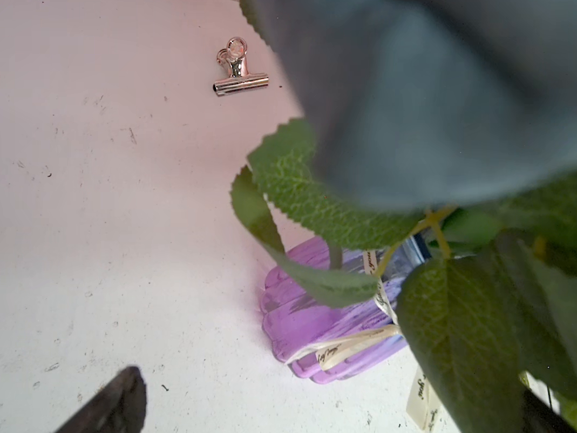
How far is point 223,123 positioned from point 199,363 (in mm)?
218

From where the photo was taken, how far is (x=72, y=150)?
32.4cm

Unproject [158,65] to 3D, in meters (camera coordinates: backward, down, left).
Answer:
(-0.385, -0.153, 0.138)

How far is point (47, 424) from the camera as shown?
258 millimetres

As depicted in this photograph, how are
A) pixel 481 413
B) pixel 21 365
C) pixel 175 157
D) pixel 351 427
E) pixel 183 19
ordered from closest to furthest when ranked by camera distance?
pixel 481 413 → pixel 21 365 → pixel 351 427 → pixel 175 157 → pixel 183 19

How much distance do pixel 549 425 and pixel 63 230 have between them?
324 mm

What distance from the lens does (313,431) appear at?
0.31 m

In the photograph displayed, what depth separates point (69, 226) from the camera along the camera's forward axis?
30.2 centimetres

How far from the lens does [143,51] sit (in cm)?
38.5

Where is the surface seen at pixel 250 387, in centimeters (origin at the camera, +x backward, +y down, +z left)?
(-30.4, 12.6, 2.9)

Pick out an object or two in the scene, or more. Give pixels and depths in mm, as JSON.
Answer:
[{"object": "bulldog clip", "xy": [239, 68], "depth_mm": 407}]

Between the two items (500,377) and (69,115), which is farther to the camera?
(69,115)

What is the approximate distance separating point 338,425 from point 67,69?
39.0 cm

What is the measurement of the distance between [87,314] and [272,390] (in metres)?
0.15

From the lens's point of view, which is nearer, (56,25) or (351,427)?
(351,427)

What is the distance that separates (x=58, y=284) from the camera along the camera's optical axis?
0.940ft

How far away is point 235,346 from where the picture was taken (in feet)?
1.02

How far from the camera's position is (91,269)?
0.30 m
